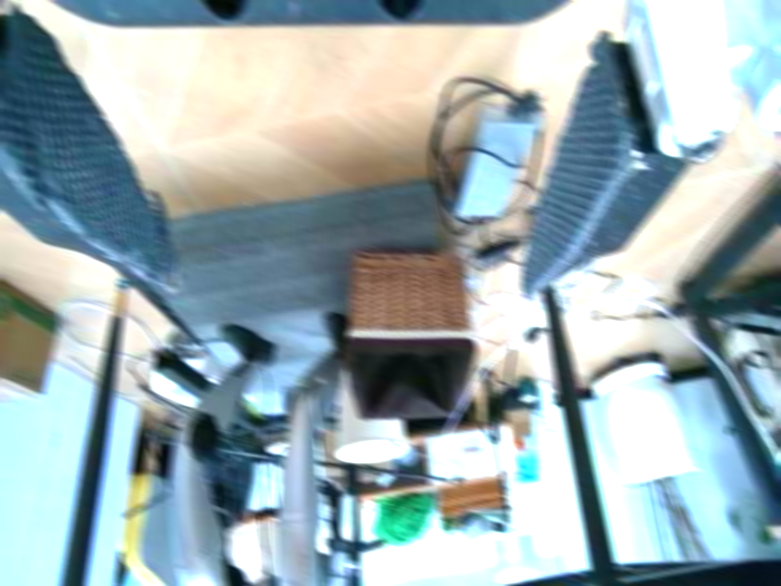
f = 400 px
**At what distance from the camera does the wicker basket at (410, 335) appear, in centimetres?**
93.3

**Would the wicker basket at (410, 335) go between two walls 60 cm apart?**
Yes

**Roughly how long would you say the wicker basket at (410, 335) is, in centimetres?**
44.8

